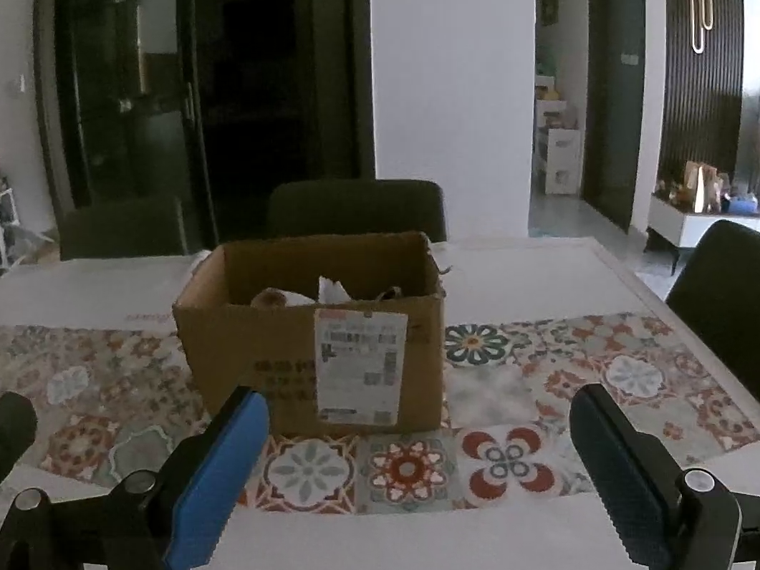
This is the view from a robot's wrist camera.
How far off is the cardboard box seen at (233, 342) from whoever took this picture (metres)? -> around 0.351 metres
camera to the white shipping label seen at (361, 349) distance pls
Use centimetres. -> around 36.2 centimetres
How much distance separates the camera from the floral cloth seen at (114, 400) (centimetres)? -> around 43.0 centimetres
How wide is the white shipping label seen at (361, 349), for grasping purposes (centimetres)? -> around 7.4 centimetres
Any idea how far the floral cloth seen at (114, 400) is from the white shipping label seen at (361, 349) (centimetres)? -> around 34.3 centimetres
